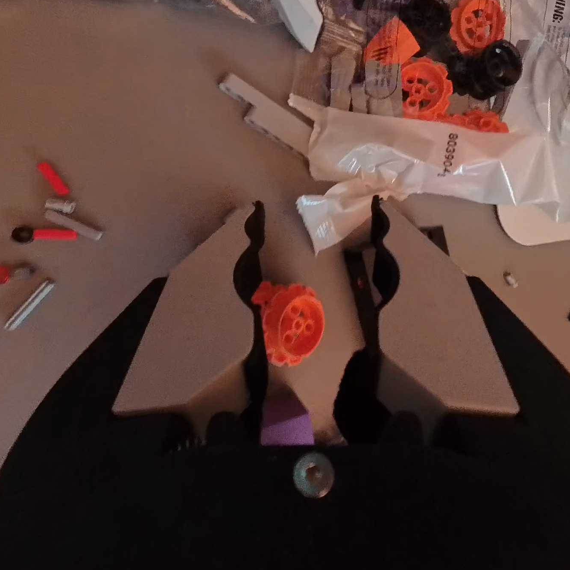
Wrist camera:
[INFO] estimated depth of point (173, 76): 17 cm
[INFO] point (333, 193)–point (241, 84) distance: 8 cm
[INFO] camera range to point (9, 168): 16 cm
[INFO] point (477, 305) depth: 8 cm
